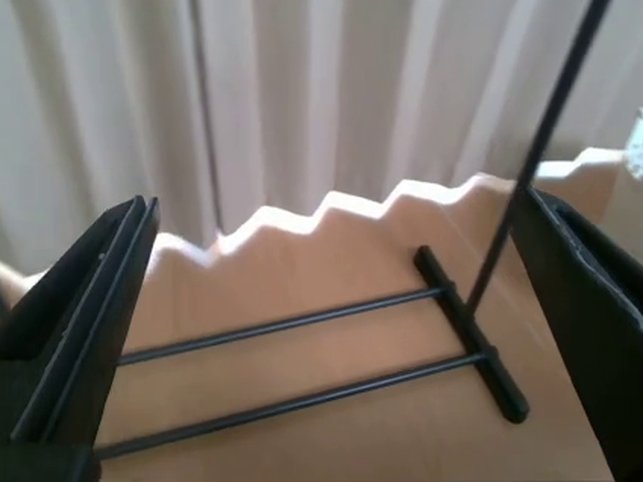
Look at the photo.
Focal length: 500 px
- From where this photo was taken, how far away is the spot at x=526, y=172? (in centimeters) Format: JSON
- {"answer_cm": 73.4}
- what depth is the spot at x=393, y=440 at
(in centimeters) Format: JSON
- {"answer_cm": 85.6}
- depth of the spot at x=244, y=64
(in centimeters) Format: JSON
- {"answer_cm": 89.2}
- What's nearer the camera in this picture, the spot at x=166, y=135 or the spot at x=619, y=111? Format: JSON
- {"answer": "spot at x=166, y=135"}
